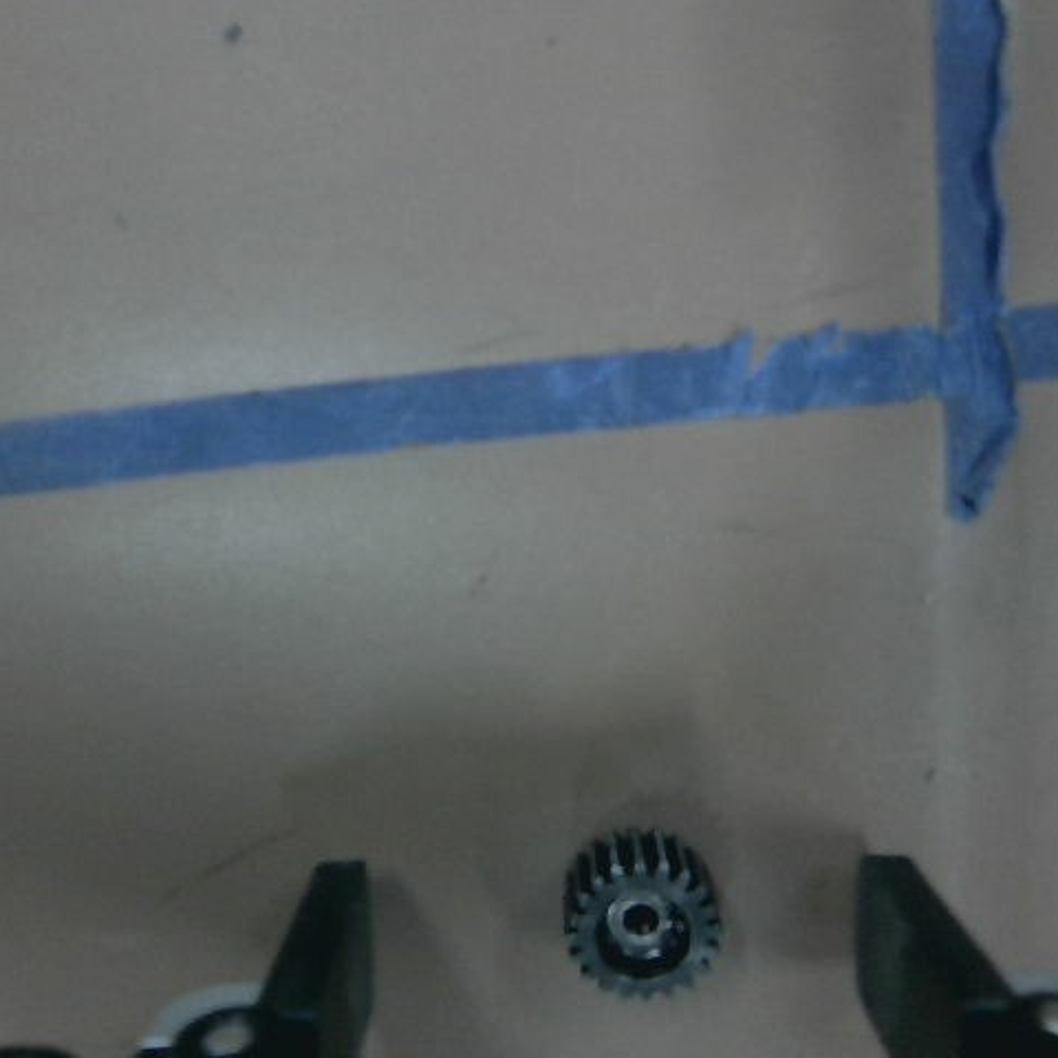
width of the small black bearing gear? Around 2.1 centimeters
